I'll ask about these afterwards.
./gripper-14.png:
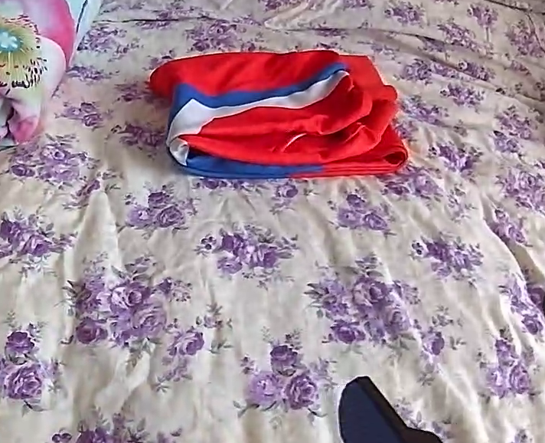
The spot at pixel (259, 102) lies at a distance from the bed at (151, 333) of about 253 millimetres.
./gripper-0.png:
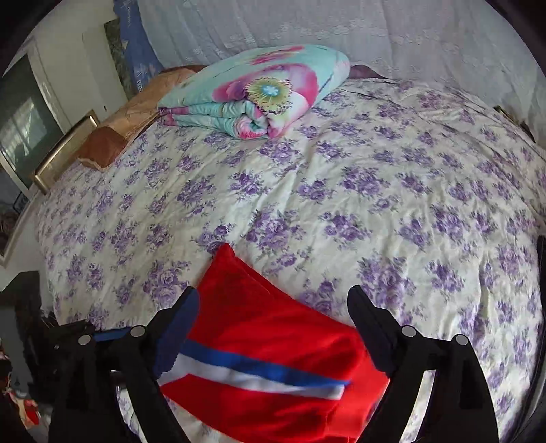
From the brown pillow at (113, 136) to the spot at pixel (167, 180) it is 358 millimetres.
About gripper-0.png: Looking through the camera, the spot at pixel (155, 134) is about 489 millimetres away.
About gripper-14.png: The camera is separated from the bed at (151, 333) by 272 millimetres.
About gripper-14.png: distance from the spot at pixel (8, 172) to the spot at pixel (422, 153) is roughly 397 millimetres
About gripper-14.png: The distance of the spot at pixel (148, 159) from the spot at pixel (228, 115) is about 81 millimetres.
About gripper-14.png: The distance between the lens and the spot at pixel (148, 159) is 395 millimetres.
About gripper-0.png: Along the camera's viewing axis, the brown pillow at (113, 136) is 457 millimetres out.
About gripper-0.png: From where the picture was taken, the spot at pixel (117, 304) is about 237 millimetres away.
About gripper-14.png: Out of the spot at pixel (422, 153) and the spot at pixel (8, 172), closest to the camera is the spot at pixel (8, 172).
